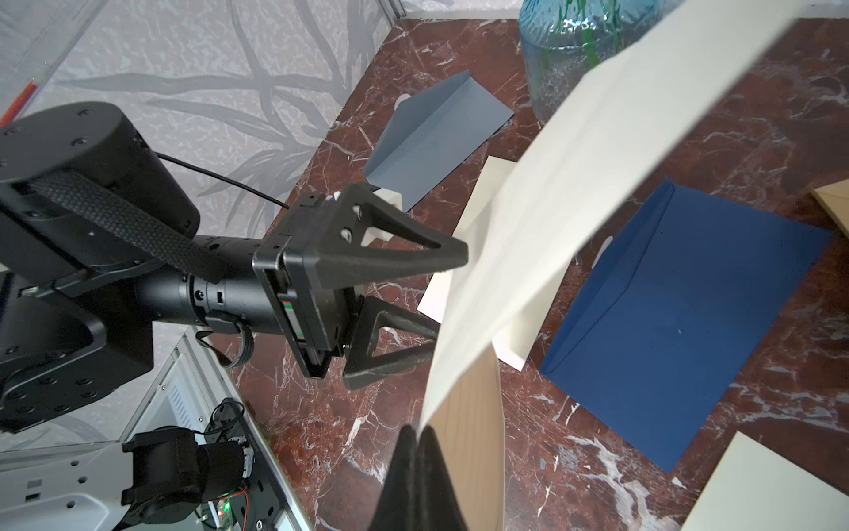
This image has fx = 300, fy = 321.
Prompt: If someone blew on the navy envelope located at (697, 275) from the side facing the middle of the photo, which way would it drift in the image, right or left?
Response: right

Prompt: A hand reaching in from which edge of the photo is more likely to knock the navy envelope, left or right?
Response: right

